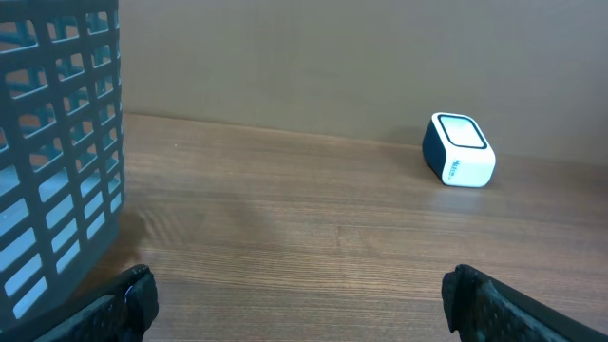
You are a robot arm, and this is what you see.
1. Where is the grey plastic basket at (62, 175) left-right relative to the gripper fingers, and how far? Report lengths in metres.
Left by 0.174 m
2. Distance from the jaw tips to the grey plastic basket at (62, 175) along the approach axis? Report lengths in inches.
About 4.9 in
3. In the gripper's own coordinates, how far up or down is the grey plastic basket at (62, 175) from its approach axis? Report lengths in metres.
Down by 0.026 m
